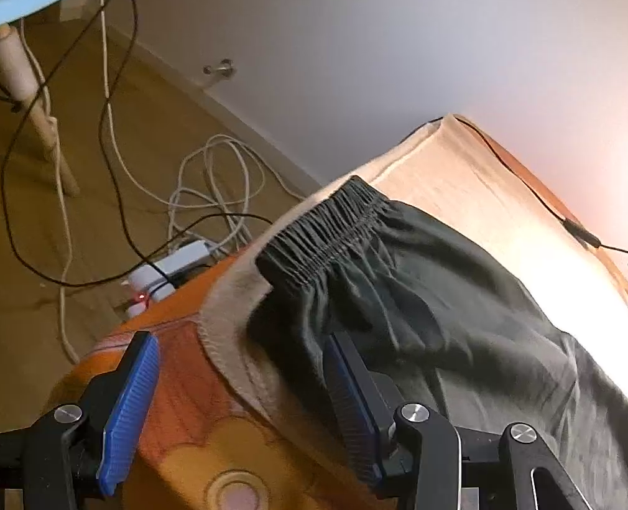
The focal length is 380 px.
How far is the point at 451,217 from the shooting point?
32.3 cm

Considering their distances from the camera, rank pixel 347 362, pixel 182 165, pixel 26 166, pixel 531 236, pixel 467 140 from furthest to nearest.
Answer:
pixel 182 165
pixel 26 166
pixel 467 140
pixel 531 236
pixel 347 362

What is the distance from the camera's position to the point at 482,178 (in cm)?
42.1

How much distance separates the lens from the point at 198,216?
0.706 meters

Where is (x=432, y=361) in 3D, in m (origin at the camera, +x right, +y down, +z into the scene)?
(0.060, 0.052, 0.179)

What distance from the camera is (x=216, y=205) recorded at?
74.2cm

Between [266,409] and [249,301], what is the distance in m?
0.053

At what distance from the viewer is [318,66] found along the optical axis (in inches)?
27.92

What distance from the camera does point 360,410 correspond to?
0.264 ft

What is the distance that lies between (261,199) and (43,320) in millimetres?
505

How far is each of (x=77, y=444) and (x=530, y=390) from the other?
229 millimetres

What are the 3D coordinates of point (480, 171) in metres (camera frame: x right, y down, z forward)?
(0.207, -0.097, 0.429)

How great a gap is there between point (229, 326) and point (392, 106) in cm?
62.0

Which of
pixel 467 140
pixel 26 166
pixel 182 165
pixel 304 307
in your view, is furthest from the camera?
pixel 182 165

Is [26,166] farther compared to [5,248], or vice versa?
[26,166]

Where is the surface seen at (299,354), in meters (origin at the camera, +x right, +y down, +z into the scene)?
(-0.006, 0.043, 0.164)

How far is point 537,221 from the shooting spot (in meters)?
0.426

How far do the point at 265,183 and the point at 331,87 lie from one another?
0.265 meters

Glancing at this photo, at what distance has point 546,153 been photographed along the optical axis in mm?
546

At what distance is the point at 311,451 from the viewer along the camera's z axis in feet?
0.481

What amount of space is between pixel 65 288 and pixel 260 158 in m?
0.549

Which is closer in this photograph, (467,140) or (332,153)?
(467,140)

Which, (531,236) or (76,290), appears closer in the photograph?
(531,236)
